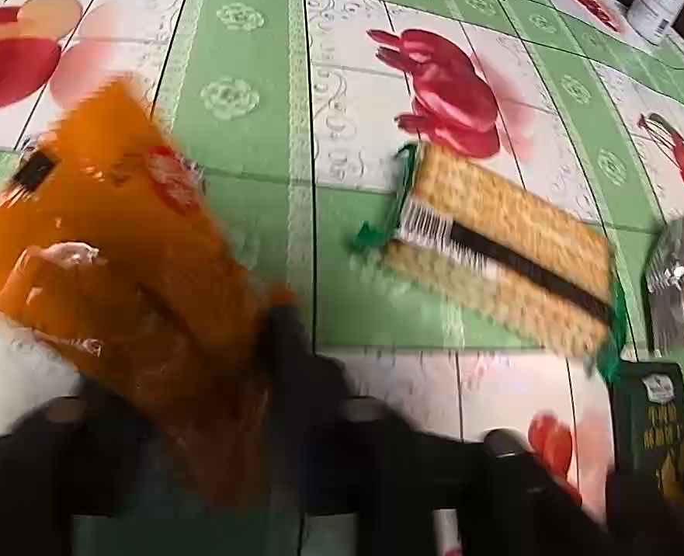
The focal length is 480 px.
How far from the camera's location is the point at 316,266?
5.79 inches

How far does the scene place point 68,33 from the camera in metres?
0.164

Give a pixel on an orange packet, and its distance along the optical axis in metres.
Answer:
(110, 246), 0.073 metres

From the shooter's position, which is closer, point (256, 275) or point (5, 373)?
point (5, 373)

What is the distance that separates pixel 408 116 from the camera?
19.2 cm

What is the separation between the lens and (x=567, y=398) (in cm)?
15.2

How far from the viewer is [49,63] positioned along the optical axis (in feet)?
0.503

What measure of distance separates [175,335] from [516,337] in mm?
116

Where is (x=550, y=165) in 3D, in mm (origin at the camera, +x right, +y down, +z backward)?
(100, -47, -206)

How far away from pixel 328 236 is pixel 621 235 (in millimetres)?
148

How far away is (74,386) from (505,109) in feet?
0.702

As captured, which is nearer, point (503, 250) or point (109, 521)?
point (109, 521)

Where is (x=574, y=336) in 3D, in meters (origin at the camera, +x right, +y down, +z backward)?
(0.080, 0.022, -0.149)

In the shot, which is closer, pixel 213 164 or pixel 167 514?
pixel 167 514

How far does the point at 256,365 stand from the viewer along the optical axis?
0.105m

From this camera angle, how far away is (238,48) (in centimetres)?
18.4

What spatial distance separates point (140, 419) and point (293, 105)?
13.2cm

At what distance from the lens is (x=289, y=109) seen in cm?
17.5
